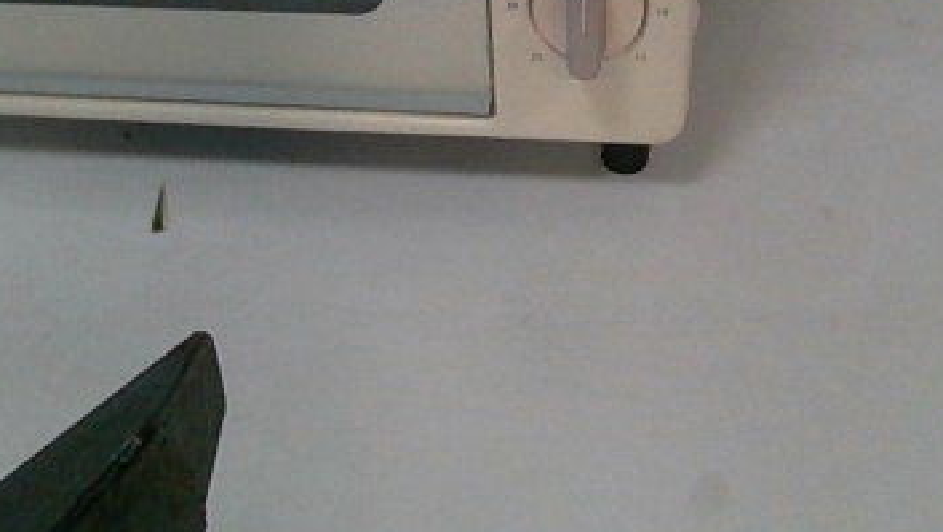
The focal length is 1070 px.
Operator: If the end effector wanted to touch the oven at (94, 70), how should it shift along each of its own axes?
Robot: left 16.8cm, down 10.0cm and forward 25.4cm
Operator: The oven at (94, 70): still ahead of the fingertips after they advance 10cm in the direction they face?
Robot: yep
